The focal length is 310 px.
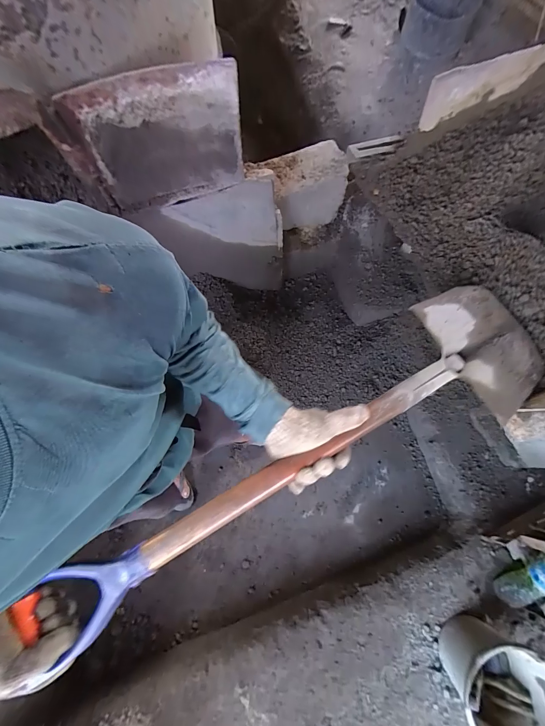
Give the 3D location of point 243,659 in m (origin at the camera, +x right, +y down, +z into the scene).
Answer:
(-0.087, 0.882, 0.908)

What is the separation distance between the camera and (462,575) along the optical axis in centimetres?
98.4

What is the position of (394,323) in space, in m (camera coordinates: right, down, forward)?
(0.539, -0.173, 1.349)

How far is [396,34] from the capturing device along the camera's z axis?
140.1 centimetres

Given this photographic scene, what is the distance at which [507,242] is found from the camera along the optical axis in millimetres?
548

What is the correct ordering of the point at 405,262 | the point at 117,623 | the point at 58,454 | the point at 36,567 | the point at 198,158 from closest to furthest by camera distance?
the point at 58,454, the point at 36,567, the point at 198,158, the point at 117,623, the point at 405,262

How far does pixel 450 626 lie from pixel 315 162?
1.64 meters

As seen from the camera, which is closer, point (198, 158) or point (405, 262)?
point (198, 158)

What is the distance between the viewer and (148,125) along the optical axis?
72.9 centimetres

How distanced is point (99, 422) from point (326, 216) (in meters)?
1.26

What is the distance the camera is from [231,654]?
925 mm

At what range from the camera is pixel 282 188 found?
1084 millimetres

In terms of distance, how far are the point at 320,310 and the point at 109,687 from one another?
4.937ft

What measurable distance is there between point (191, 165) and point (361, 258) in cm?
81.3

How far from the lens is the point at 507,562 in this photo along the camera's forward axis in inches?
38.72

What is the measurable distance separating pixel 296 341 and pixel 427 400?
591 mm

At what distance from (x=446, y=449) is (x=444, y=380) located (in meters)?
0.89

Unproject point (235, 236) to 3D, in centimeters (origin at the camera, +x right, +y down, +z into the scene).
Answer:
(-13.2, -45.0, 108.9)

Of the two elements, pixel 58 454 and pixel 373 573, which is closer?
pixel 58 454

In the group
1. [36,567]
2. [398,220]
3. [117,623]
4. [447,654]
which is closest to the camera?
[36,567]

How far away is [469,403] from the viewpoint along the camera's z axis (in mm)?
1195

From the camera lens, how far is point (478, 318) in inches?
19.93

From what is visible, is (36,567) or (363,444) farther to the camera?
(363,444)
